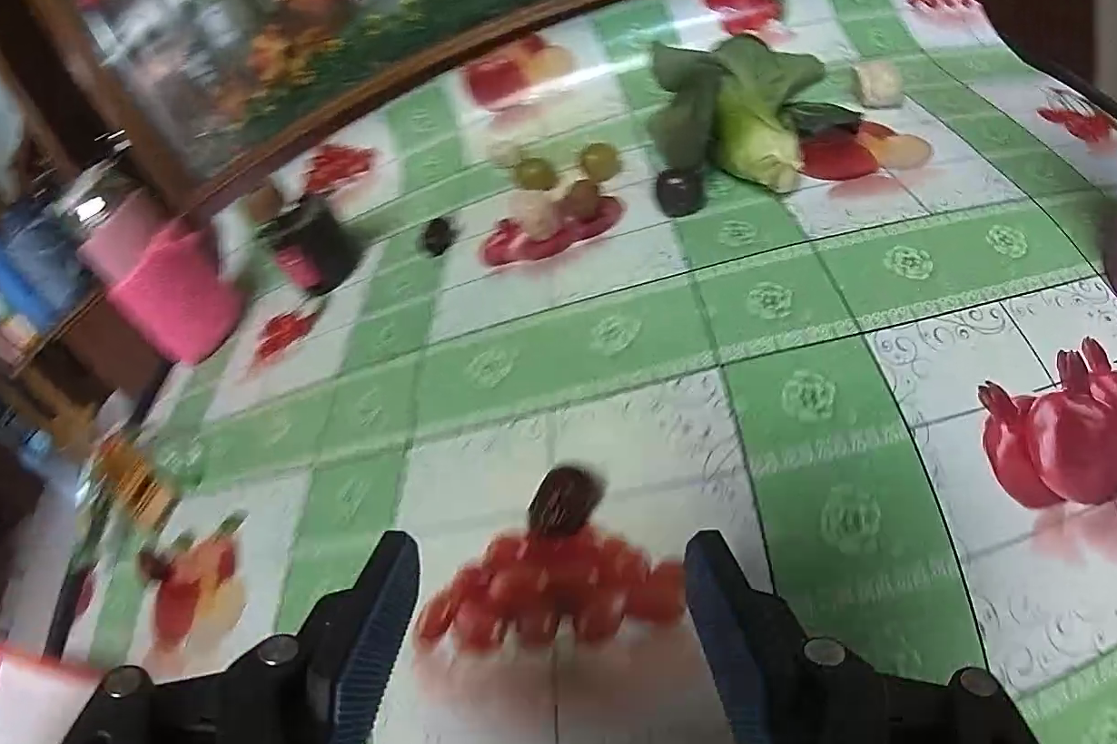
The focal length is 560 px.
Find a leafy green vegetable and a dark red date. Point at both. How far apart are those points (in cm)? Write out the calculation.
Leafy green vegetable: pixel (741, 108), depth ≈ 24.6 cm
Dark red date: pixel (562, 496), depth ≈ 17.4 cm
Gap across the image ≈ 20.4 cm
Depth gap = 24.6 - 17.4 = 7.2 cm
Distance = √(gap across the image² + depth gap²) = √(20.4² + 7.2²) = 21.6 cm
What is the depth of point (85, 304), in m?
1.092
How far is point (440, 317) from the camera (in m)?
0.292
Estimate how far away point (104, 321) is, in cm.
114.8
